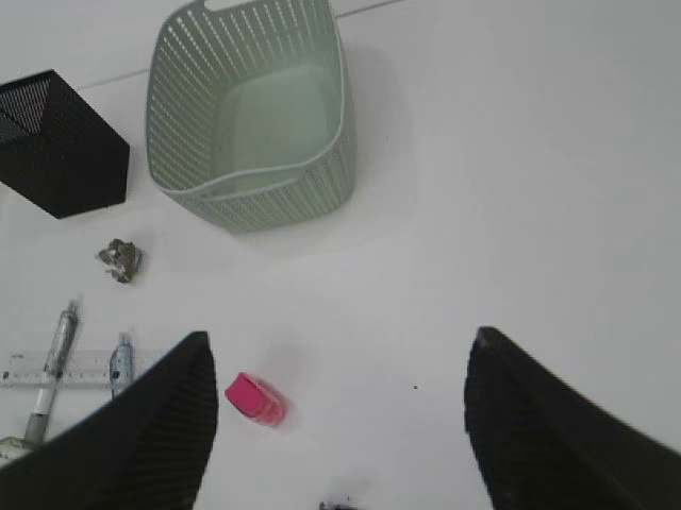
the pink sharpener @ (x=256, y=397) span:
1.7 in
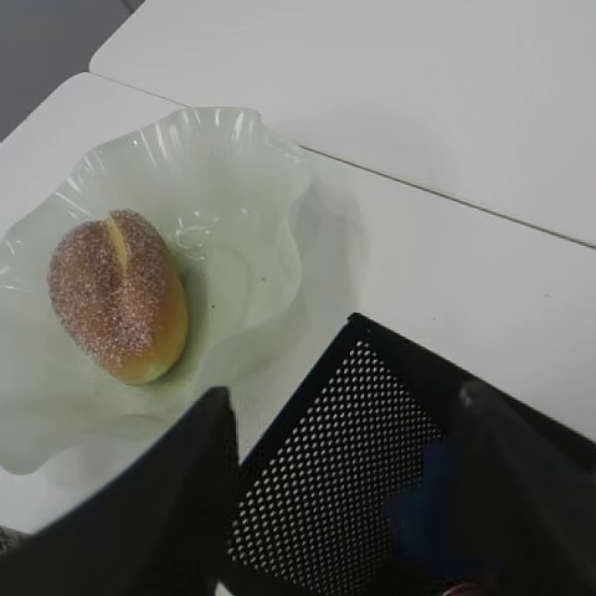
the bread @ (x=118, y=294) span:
3.7 in
